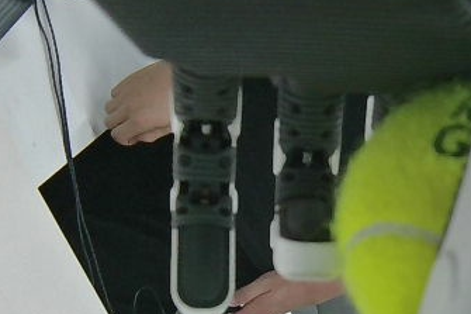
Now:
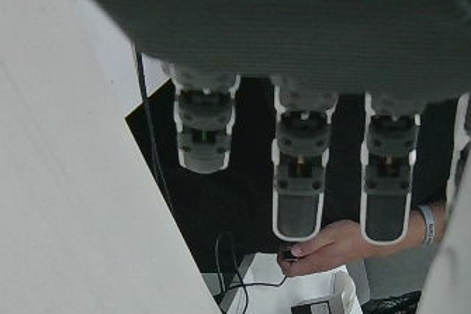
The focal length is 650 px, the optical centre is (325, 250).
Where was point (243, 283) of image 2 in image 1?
out of view
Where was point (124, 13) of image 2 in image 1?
on the gripper
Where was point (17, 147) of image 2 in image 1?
out of view
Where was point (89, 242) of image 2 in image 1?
out of view
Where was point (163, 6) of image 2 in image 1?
on the gripper
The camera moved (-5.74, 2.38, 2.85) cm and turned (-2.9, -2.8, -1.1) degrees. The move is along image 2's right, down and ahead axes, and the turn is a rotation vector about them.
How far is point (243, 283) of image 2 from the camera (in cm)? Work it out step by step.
Same point in image 1: out of view, so can't triangulate
Depth ≈ 94.3 cm
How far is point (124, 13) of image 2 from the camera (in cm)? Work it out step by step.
Same point in image 1: it moves with the camera, so can't triangulate
Depth ≈ 7.9 cm
